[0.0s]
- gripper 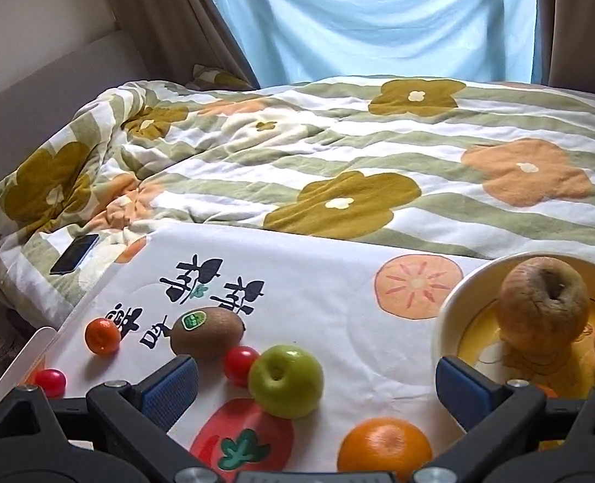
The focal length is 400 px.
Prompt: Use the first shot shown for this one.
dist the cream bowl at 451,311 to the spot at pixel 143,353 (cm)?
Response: 27.5

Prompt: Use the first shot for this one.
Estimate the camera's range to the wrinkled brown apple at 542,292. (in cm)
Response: 23.4

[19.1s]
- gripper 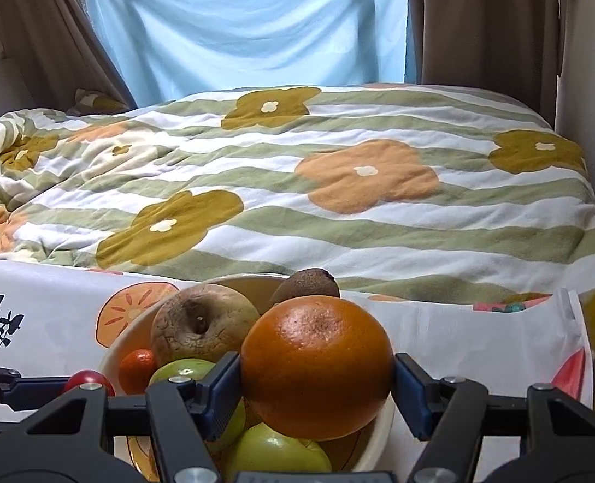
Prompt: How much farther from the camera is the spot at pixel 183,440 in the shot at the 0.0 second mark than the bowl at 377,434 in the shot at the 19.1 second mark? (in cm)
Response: 8.3

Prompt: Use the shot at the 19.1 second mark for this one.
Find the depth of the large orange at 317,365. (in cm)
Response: 11.6

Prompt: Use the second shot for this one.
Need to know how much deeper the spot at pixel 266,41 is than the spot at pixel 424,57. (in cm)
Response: 20.0

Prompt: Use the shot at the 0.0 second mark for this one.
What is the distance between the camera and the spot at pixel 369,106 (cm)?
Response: 113.0

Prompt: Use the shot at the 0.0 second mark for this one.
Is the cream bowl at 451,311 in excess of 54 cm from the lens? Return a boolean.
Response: False

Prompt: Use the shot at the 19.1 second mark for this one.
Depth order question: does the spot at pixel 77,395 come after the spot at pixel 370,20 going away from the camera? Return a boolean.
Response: False

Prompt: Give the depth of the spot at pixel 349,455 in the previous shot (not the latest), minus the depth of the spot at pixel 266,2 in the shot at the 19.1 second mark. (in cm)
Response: -109.6

